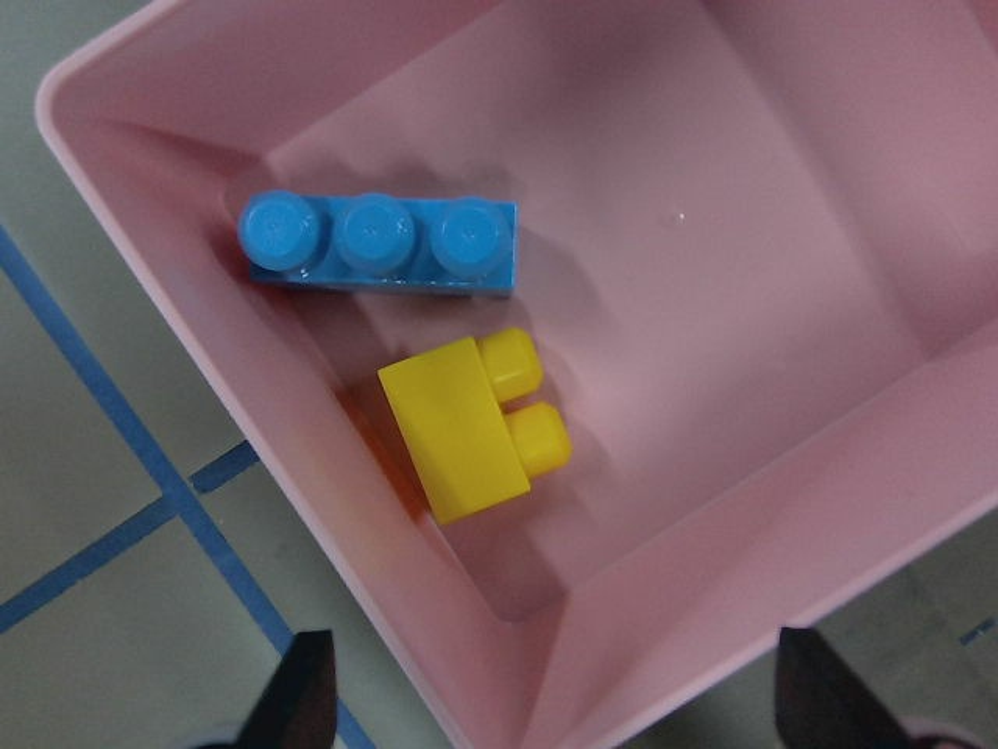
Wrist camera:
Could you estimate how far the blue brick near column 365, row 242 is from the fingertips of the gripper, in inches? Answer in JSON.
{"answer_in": 5.3}
